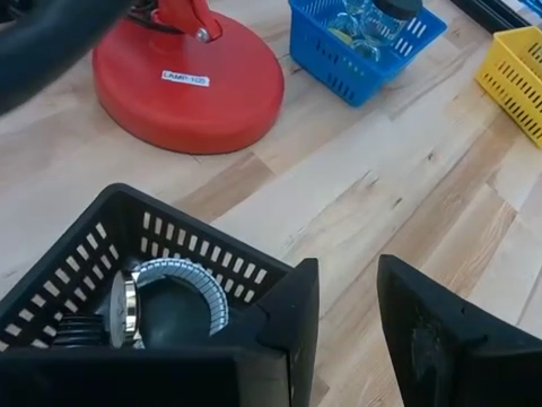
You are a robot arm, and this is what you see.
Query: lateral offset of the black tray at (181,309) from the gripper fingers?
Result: 9.1 cm left or so.
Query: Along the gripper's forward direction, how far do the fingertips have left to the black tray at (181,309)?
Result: 8.4 cm or so.
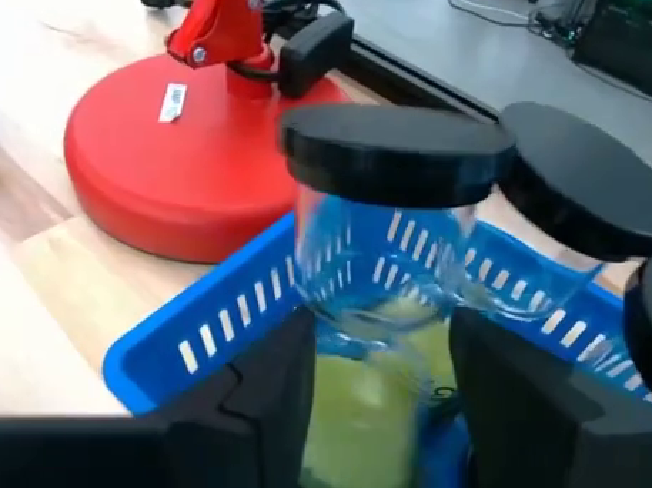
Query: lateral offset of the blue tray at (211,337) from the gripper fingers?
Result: 4.6 cm left or so.
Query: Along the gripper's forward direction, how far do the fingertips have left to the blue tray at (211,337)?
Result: 1.7 cm or so.
